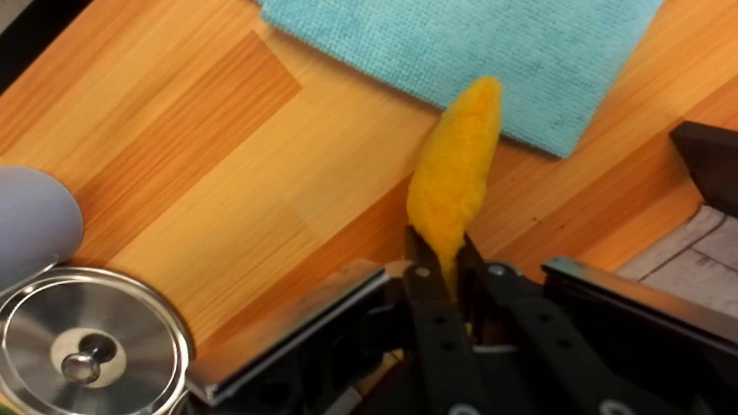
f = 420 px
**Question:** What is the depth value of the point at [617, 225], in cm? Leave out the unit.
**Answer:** 21

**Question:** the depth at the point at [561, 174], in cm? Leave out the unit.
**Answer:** 20

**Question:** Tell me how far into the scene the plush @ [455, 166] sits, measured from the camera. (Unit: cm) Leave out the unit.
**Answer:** 15

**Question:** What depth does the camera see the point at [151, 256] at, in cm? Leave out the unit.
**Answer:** 20

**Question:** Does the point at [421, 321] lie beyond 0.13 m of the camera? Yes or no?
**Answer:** no

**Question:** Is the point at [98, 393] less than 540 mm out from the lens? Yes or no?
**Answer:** yes

